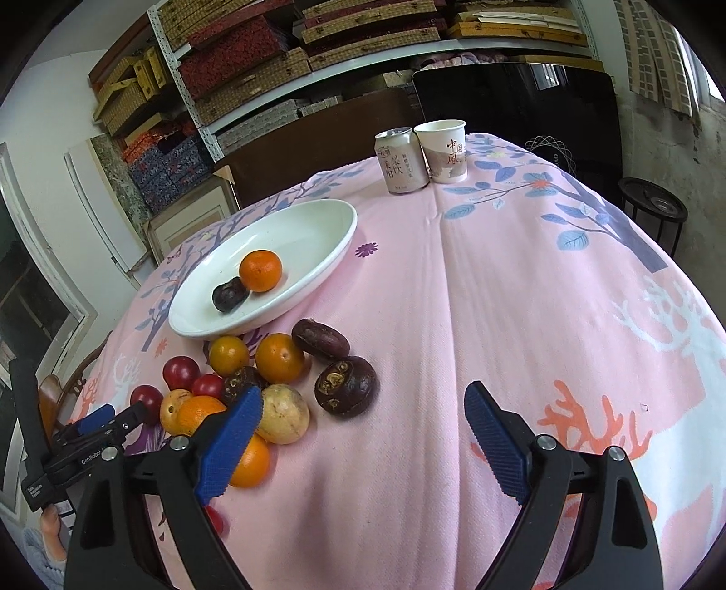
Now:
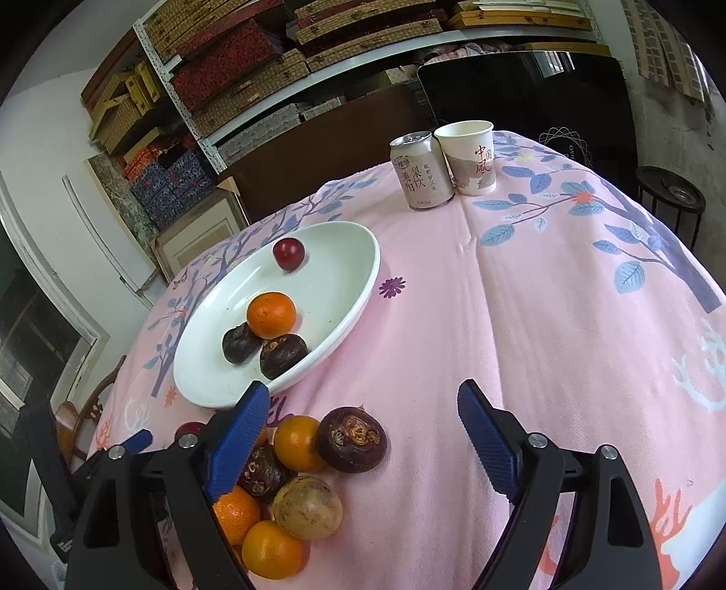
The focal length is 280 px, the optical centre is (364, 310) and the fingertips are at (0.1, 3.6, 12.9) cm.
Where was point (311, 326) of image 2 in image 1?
[294, 279]
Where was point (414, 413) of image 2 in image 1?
[375, 338]
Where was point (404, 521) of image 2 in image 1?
[364, 426]
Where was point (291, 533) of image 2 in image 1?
[262, 429]
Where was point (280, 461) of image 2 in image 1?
[259, 373]
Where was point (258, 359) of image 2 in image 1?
[245, 305]
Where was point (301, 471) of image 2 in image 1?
[276, 381]
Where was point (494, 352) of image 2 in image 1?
[446, 293]
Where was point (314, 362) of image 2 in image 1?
[292, 297]
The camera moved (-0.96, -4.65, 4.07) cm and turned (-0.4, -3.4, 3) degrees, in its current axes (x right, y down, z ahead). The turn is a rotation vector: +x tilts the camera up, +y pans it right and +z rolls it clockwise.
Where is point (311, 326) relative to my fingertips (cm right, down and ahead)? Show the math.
Same point in image 1: (294, 279)
Lens distortion: small
Without the rotation = (294, 279) rotated by (0.4, 3.4, -3) degrees = (310, 281)
Shift in y = 281 - 326 = -45 px
Pixels from centre = 281 - 310 = -29 px
Depth = (focal length * move down - pixels from centre * move ahead) / shift = (280 * (-4.65) - (-29) * 4.07) / (-45) = (-1302 - (-118.03)) / (-45) = -1183.97 / (-45) = 26.3 cm
Right of the camera: about -5.1 cm
Down from the camera: about 1.6 cm
Offset = (right, down, depth) - fingertips = (-5.1, 1.6, 26.3) - (0.1, 3.6, 12.9) = (-5.2, -2.0, 13.4) cm
Would the fingertips close on that exact spot? no
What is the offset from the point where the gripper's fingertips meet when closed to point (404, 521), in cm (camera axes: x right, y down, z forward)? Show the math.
Same point in image 1: (364, 426)
Lens distortion: too large to triangulate
Depth by eye: about 12.0 cm
Right of the camera: about 2.2 cm
Down from the camera: about 11.6 cm
Offset = (right, down, depth) - fingertips = (2.2, 11.6, 12.0) - (0.1, 3.6, 12.9) = (2.1, 8.0, -0.9) cm
Would the fingertips close on that exact spot? no
